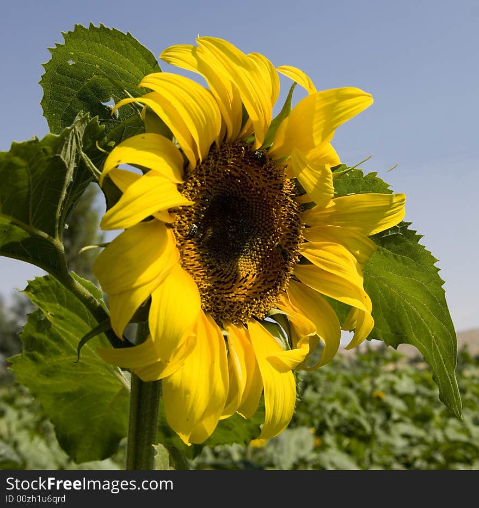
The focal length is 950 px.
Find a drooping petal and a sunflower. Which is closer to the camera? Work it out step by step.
Drooping petal: pixel (198, 385), depth ≈ 57.8 cm
Sunflower: pixel (235, 235), depth ≈ 66.5 cm
Depths: 57.8 < 66.5
Answer: drooping petal
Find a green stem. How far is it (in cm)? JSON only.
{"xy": [142, 419], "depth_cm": 63.2}
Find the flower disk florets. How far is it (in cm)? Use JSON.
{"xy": [239, 231], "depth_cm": 66.7}
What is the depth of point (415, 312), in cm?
69.9
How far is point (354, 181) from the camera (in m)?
0.68
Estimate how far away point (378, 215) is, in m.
0.65
